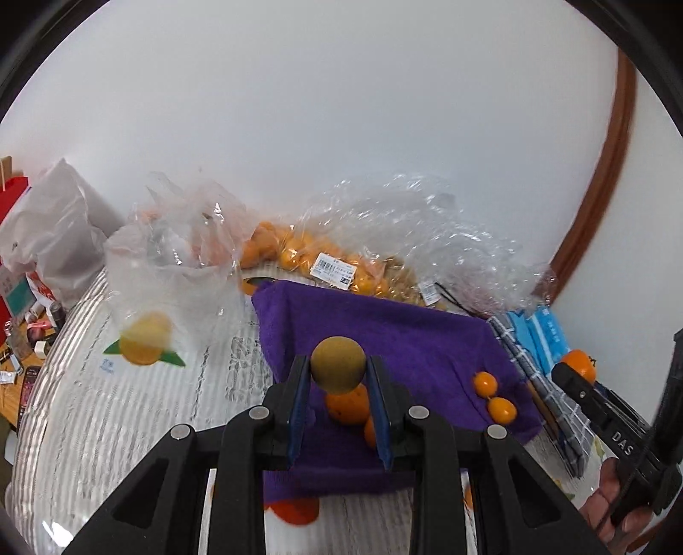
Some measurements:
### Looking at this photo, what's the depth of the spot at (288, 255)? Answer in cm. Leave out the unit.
36.2

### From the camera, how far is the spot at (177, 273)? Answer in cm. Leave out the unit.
25.6

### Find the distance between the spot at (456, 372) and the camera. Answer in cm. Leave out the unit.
30.7

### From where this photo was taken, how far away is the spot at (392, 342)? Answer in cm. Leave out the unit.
31.8

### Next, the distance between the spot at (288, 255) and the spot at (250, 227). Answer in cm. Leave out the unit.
7.0

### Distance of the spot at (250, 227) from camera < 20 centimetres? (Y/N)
N

